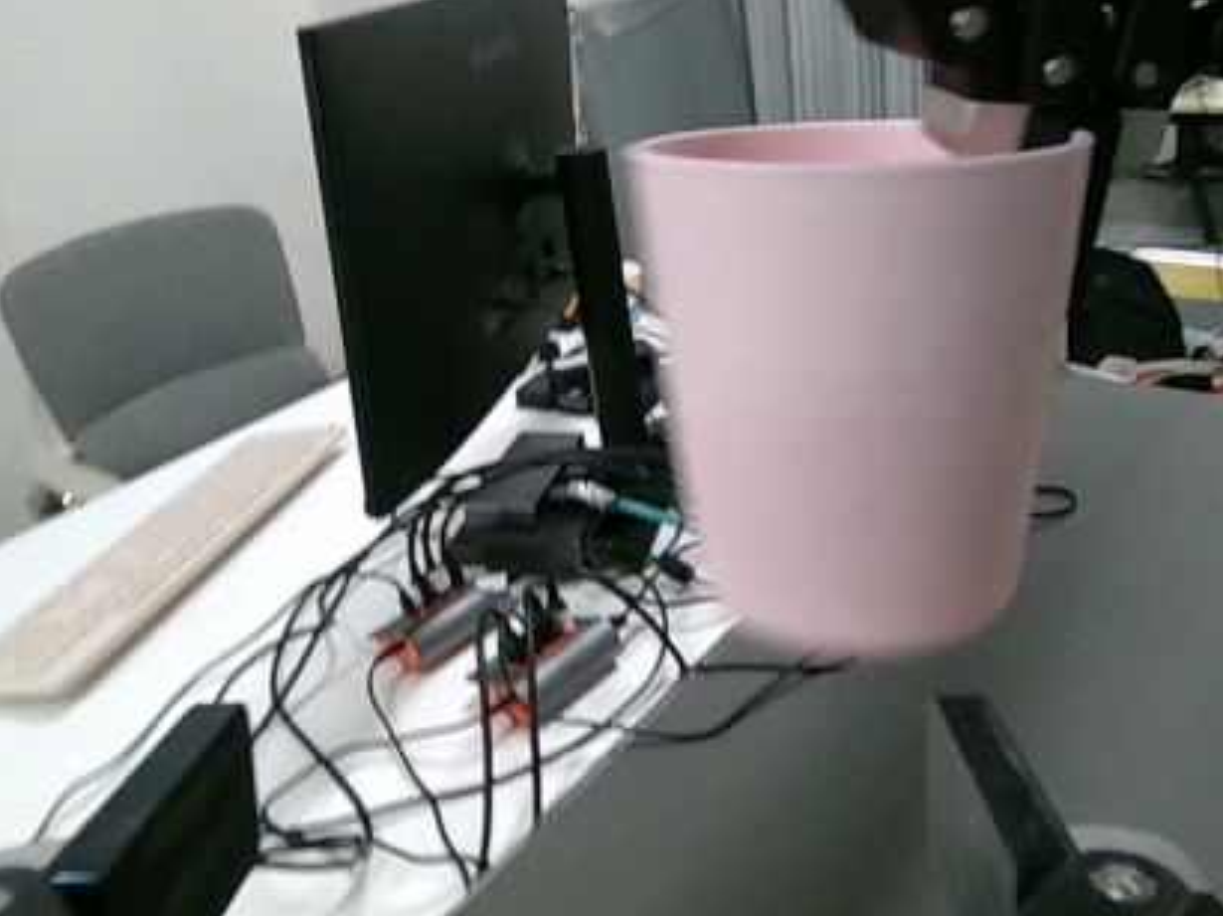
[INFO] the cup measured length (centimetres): 12.1
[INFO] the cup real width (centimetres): 7.7
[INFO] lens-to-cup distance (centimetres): 20.7
